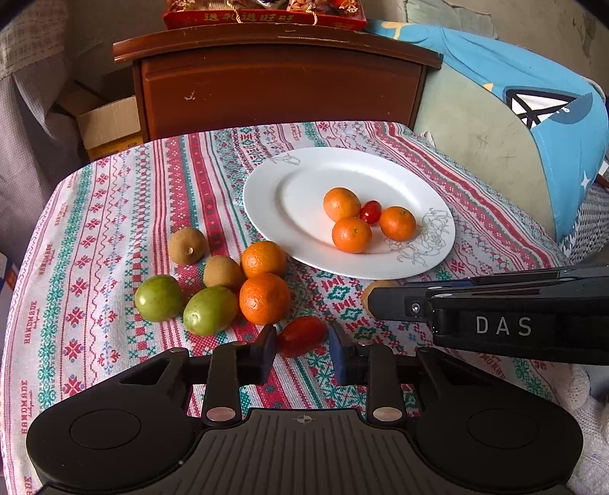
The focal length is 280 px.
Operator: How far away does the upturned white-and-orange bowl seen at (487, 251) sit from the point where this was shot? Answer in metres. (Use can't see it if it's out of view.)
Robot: can't see it
Operator: The spot at (338, 297) is less than 0.1 m from camera, true? Answer yes or no.
Robot: no
Operator: Locate a red cherry tomato with one point. (Use can't see it if it's out of view.)
Robot: (301, 335)
Operator: Find a plate. Give the pixel, then the depth in metres. (Use can't see it if it's out of view.)
Robot: (304, 190), 0.280 m
Operator: When you look at this photo, can you tell me which of the two, the dark wooden cabinet seen at (281, 83) or the spot at (229, 357), is positioned farther away from the camera that took it? (Use can't see it if it's out of view.)
Robot: dark wooden cabinet seen at (281, 83)
